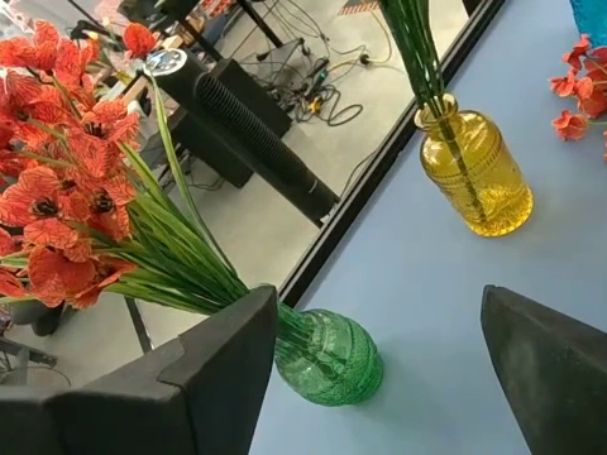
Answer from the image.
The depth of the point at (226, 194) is 287.5 centimetres.
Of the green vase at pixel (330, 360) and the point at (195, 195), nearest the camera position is the green vase at pixel (330, 360).
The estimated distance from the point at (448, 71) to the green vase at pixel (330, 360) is 39.7 centimetres.
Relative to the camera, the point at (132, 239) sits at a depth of 20.4 centimetres.
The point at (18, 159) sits 18.7 centimetres from the camera.
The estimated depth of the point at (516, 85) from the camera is 42.5 centimetres.
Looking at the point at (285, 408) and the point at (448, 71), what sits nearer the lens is the point at (285, 408).
